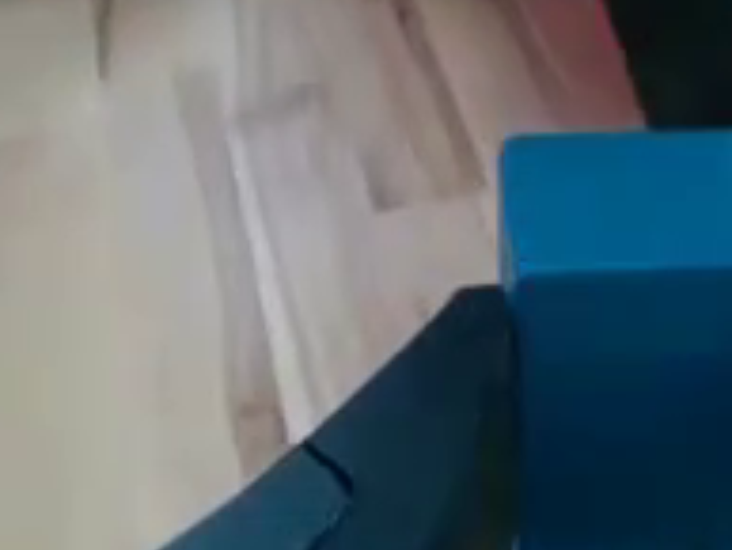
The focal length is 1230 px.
Please compare the point at 513,233 and the point at 324,168 and say which is nearer to the camera.
=> The point at 513,233
Based on this photo, what's the distance between the point at 168,138 and the point at 726,385? Report lengths in centimetres.
=> 39.2 cm
Looking at this photo, what's the depth of the point at 392,320? Report lengths in centimetres.
=> 41.2 cm
